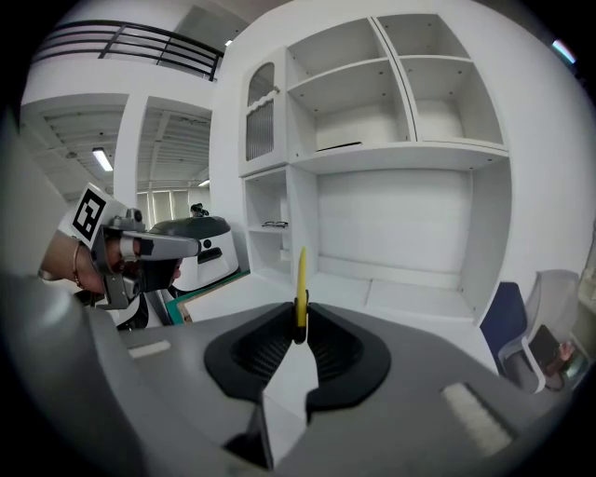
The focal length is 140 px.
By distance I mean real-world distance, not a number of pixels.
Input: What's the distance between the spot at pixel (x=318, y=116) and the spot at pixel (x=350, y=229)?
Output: About 23.7 inches apart.
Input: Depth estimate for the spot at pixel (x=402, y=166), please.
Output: It's 17.1 inches away.
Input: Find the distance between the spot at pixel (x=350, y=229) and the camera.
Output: 25.4 inches or so.
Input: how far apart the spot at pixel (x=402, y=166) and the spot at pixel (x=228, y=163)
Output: Straight line: 50.0 inches.
